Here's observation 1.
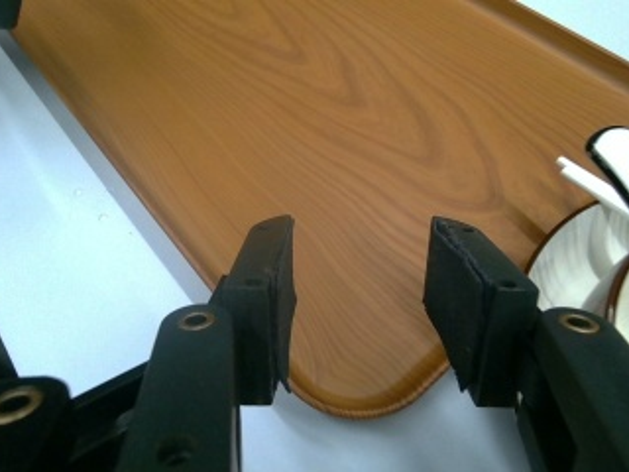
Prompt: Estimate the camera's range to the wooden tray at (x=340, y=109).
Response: Looks like 23.9 cm.

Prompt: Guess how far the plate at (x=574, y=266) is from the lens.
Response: The camera is 17.1 cm from the plate at (x=574, y=266).

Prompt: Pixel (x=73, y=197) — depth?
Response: Estimated at 21.2 cm.

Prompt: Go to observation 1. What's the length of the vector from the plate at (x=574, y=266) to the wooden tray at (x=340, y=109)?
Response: Looks like 14.1 cm.

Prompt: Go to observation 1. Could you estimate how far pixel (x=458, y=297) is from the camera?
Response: It's roughly 8.5 cm from the lens.

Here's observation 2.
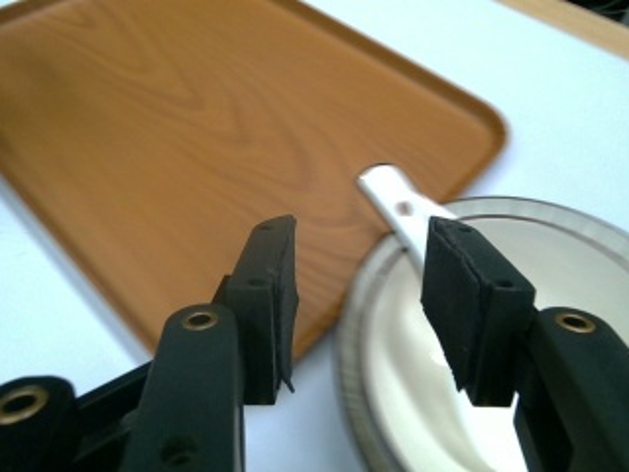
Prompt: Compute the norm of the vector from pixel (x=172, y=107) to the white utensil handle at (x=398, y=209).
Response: It's about 21.4 cm.

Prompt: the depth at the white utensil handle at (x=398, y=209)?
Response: 15.8 cm.

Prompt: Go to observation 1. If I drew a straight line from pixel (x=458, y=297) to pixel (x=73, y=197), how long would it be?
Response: 19.7 cm

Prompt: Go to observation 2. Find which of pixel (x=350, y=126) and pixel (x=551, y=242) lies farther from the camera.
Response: Pixel (x=350, y=126) is deeper.

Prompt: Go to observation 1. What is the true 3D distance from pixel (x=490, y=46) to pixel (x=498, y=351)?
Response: Roughly 25.3 cm.

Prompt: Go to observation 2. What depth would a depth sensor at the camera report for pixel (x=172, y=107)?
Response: About 30.5 cm from the camera.

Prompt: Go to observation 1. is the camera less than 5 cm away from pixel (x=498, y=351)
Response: no

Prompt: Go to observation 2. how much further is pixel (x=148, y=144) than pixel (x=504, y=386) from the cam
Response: Roughly 20.8 cm.

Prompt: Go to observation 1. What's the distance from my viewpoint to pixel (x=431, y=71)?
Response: 25.5 cm or so.

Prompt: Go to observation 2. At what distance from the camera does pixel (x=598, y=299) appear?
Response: 16.7 cm.

